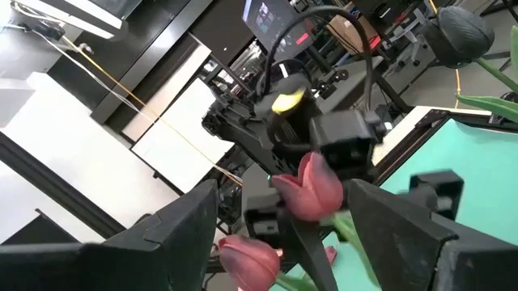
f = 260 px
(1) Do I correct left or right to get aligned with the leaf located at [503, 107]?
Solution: right
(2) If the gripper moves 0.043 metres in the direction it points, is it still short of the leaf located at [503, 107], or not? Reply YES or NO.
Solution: YES
